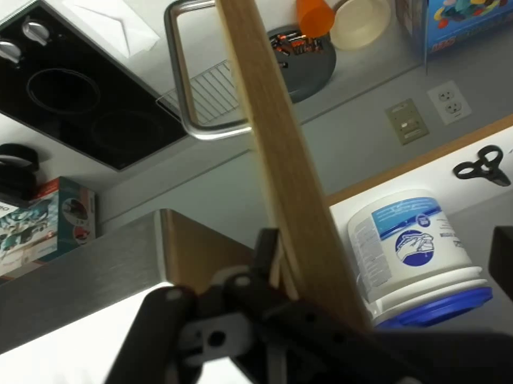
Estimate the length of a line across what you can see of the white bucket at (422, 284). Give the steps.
Actual span ≈ 19.5 cm
Edge pixels: (387, 196), (438, 321)
Span in pixels = √((438 - 387)² + (321 - 196)²) = 135 px
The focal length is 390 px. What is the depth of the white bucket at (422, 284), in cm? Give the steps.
Distance from the camera = focal length · actual span / span in pixels = 390 · 19.5 / 135 = 56.3 cm
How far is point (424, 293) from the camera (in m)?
0.54
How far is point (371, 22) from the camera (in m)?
0.91
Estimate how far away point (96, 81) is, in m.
0.84
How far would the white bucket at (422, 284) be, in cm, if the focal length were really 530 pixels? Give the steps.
Distance from the camera = focal length · actual span / span in pixels = 530 · 19.5 / 135 = 76.6 cm
